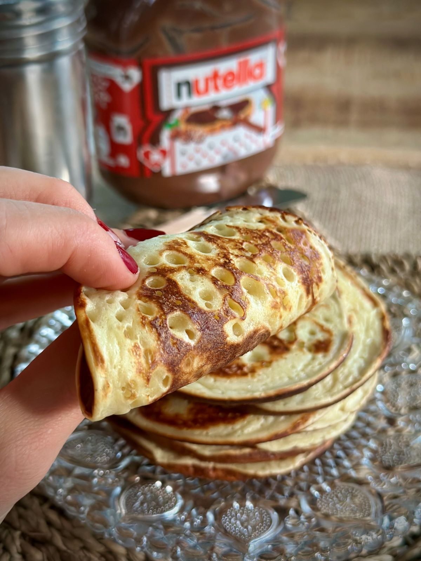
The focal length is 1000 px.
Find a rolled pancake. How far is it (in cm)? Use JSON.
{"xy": [198, 305], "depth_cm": 29.2}
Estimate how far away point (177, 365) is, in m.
0.29
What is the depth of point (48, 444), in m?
0.29
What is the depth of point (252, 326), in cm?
30.1
